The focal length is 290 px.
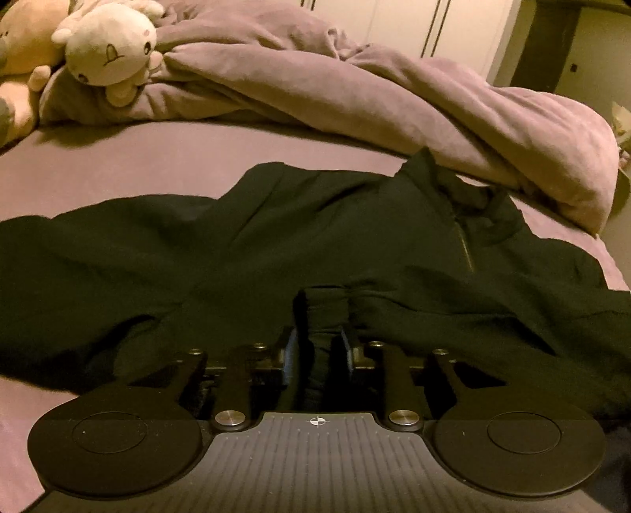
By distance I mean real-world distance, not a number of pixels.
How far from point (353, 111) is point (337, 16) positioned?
156.1cm

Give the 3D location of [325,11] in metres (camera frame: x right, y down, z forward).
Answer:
(0.049, -1.500, 1.315)

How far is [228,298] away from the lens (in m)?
0.155

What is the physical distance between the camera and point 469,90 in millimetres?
396

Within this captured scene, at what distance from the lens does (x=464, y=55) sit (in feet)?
4.356

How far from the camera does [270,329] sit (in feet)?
0.488

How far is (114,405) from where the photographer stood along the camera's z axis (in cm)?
5.4

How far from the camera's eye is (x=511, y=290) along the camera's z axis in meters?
0.210

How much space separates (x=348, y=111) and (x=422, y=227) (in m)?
0.242

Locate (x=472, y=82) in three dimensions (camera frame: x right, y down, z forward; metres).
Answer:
(0.286, -0.322, 0.411)

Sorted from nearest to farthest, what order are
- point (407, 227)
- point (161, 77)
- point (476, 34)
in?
point (407, 227) → point (161, 77) → point (476, 34)

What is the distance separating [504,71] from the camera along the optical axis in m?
2.299

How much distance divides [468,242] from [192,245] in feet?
0.878

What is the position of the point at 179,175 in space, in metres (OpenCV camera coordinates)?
(-0.163, -0.097, 0.308)

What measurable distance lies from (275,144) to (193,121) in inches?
6.62

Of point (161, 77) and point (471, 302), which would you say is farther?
point (161, 77)

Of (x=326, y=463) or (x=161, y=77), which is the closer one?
(x=326, y=463)

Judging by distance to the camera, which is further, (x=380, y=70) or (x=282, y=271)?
(x=380, y=70)

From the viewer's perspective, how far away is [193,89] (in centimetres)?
40.0

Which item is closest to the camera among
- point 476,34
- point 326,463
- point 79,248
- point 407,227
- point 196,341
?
point 326,463

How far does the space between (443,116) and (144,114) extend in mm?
509

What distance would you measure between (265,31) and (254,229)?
447mm

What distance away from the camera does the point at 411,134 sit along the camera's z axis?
0.407m
